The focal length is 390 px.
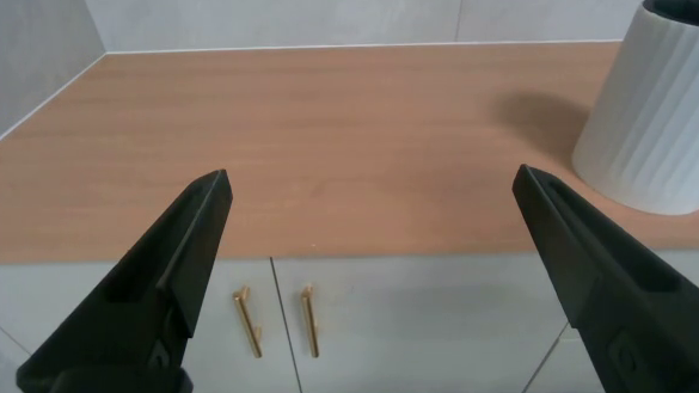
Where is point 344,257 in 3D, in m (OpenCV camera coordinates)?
(-0.006, 0.065, 0.416)

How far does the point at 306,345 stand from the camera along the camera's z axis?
57.1cm

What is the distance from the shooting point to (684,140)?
0.385 metres

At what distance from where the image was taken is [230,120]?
2.074 ft

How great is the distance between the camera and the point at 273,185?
50.3 centimetres

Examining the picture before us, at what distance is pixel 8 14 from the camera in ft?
2.088

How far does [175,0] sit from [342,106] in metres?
0.463

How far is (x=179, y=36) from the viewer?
854 mm

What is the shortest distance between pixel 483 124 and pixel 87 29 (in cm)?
83.5

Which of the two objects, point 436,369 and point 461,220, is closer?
point 461,220

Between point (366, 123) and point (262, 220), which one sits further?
point (366, 123)

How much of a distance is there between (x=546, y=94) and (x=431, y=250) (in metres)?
0.437

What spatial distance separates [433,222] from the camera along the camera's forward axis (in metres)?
0.448

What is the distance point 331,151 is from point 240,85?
28.6 cm

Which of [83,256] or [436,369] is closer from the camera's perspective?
[83,256]

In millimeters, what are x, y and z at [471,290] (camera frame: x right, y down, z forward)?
(148, 115, 473)

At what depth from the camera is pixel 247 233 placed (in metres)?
0.436
